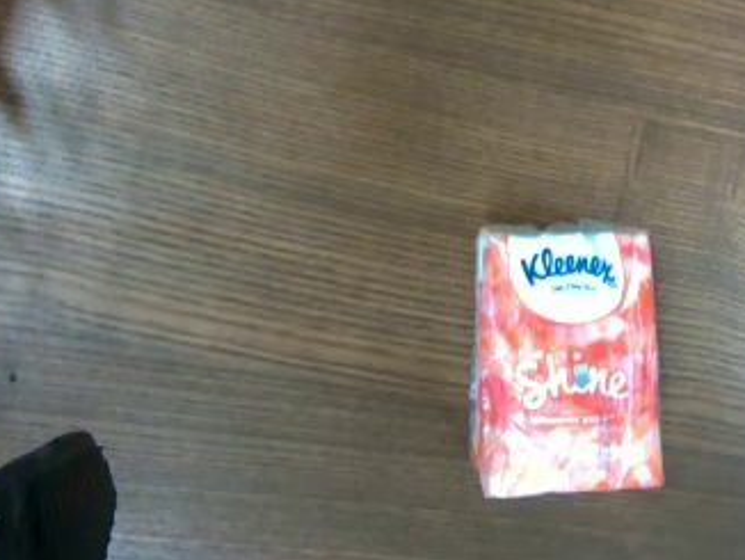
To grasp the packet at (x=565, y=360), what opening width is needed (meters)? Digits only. 0.052
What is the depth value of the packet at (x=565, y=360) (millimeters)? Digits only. 207
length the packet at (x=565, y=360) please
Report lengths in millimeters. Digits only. 74
